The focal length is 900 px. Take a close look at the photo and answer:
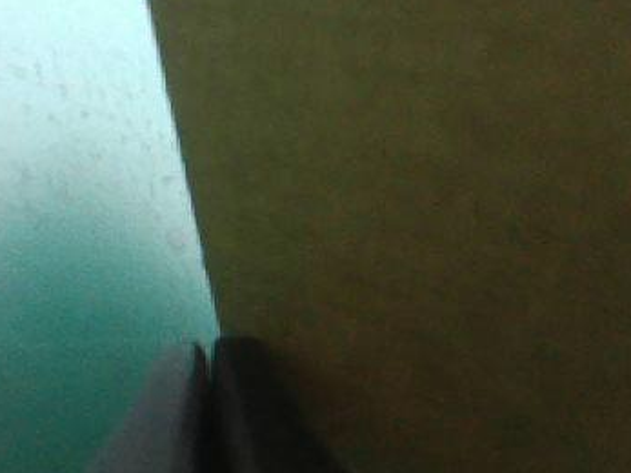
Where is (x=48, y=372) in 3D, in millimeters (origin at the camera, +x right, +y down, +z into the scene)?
(-88, 45, 293)

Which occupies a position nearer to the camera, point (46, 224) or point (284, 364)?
point (284, 364)

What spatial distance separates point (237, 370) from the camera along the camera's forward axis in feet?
0.347

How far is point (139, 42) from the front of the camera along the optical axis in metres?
0.368

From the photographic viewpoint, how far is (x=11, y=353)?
0.937 ft

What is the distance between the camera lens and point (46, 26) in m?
0.335

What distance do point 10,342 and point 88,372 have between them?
30 millimetres

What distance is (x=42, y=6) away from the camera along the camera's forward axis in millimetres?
337

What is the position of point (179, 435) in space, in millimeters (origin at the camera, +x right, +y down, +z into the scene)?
(-14, 20, 91)

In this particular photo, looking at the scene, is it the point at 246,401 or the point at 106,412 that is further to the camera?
the point at 106,412

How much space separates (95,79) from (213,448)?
268 mm

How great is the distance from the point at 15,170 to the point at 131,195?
49 millimetres

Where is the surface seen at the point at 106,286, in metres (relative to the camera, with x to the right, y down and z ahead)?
(-0.075, 0.018, 0.319)

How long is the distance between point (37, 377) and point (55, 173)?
7.4cm

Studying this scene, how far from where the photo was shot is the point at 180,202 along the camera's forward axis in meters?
0.357

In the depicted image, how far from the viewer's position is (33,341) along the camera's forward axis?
0.292 meters

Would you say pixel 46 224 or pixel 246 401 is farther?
pixel 46 224

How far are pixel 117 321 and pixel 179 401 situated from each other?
8.98 inches

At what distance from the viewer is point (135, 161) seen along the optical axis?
347mm

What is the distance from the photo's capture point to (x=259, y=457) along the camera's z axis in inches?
3.45
